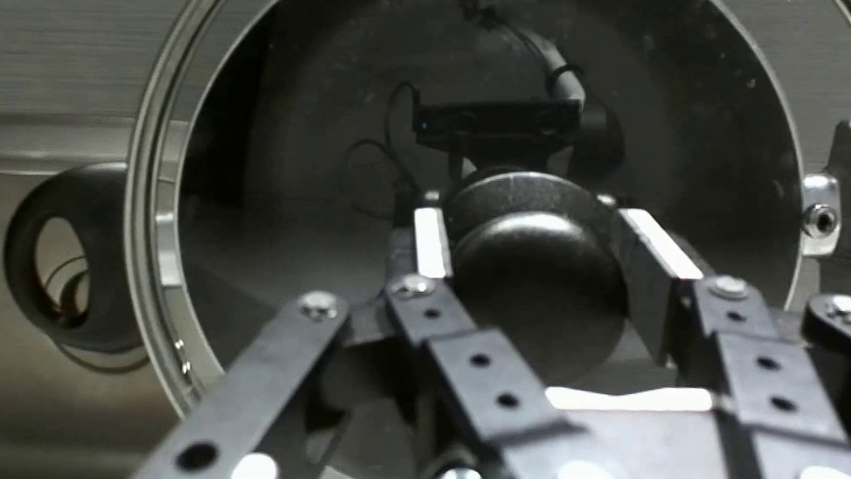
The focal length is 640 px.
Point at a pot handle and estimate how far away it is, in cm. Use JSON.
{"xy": [80, 194], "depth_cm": 26.0}
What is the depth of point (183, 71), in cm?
20.8
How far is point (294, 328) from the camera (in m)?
0.11
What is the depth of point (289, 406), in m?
0.09
